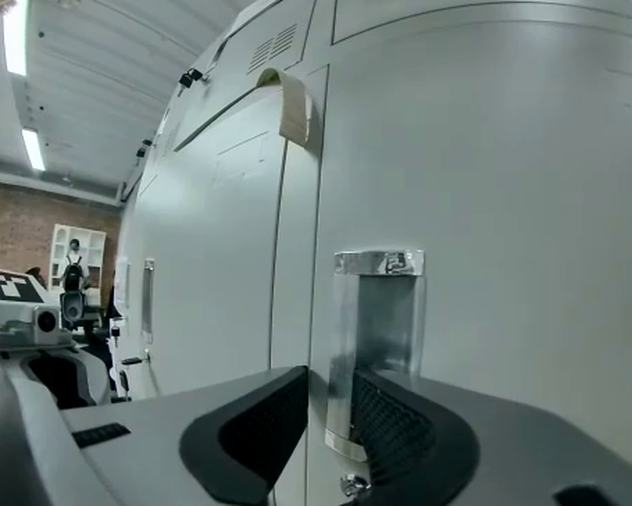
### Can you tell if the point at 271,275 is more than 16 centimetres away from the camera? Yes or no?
No

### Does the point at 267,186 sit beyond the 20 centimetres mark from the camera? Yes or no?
No

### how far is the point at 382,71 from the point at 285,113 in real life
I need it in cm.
6.4 centimetres

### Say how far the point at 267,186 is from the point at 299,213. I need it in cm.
3.8 centimetres

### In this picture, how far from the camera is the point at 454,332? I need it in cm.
6.2 centimetres

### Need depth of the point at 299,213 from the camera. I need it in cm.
11.7 centimetres

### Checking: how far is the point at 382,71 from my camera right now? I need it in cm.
9.9 centimetres

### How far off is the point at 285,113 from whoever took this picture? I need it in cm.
11.6 centimetres

